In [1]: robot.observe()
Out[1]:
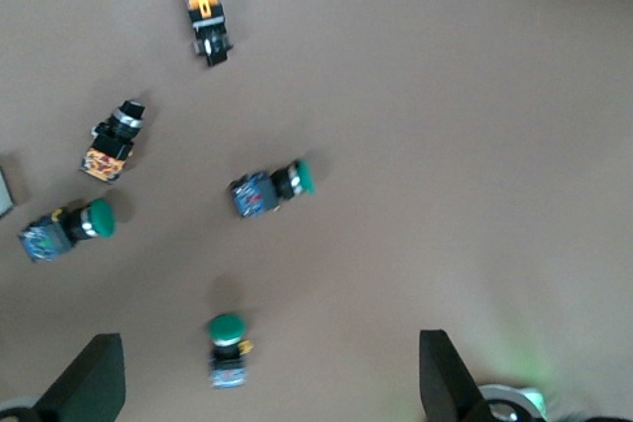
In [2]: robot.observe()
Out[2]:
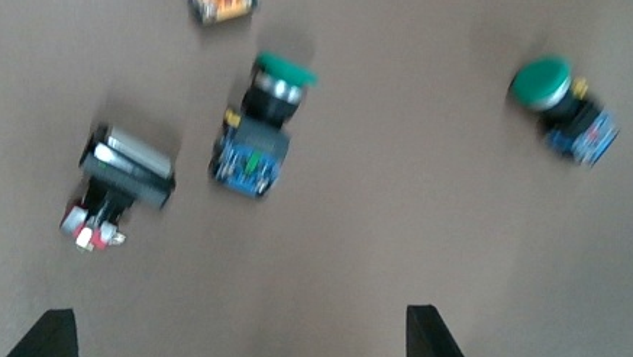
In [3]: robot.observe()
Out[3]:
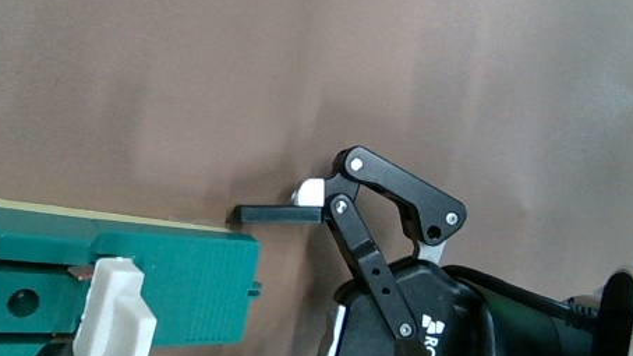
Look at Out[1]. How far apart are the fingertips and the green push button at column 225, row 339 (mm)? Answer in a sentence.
The green push button at column 225, row 339 lies roughly 399 millimetres from the fingertips.

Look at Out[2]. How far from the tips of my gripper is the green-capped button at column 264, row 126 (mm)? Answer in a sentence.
Measured at the fingertips, my distance to the green-capped button at column 264, row 126 is 161 millimetres.

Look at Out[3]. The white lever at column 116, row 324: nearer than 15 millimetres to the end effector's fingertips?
no

